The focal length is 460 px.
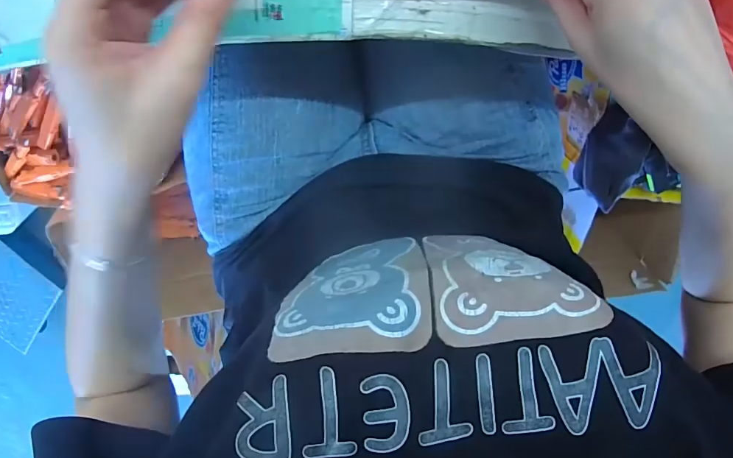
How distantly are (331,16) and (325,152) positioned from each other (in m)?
0.159

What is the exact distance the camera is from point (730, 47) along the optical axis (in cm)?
22.2

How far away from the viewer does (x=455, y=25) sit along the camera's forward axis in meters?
0.228

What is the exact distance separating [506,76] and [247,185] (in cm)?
22.9

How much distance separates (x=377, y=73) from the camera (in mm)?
360

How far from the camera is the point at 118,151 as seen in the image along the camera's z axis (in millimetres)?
154

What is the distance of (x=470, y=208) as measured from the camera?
0.332 m

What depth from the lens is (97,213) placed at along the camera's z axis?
17.8 cm

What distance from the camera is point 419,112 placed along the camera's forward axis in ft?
1.195

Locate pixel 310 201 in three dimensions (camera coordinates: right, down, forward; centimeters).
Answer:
(-4.3, -2.1, 34.7)

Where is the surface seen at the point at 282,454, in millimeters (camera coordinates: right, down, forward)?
(-33, 94, 169)

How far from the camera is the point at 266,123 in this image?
0.337m

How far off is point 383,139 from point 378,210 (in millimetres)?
71

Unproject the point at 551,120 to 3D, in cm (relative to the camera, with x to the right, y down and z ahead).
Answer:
(16.6, -9.5, 37.3)

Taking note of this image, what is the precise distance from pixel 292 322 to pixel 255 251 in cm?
15.9

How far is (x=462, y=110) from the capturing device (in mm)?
351
